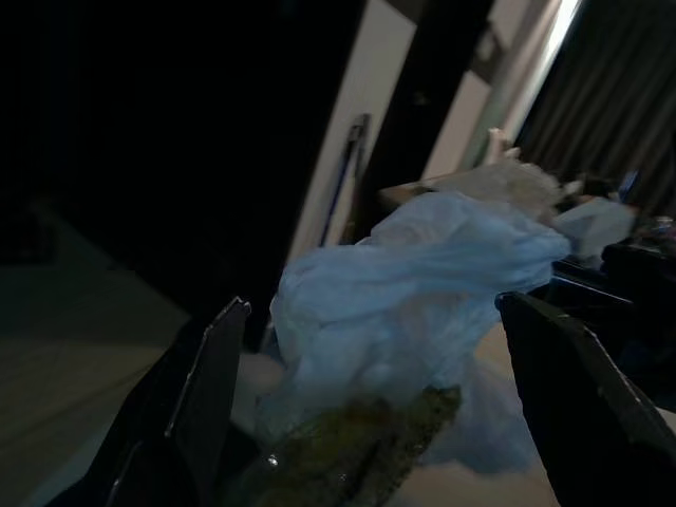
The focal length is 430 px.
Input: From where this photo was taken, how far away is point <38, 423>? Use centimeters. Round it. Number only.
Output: 84
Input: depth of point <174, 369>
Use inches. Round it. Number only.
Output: 3
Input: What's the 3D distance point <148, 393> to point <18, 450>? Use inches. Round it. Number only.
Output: 39
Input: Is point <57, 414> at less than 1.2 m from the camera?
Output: Yes.
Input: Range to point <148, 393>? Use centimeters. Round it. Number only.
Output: 7
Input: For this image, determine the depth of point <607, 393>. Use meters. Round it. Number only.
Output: 0.07
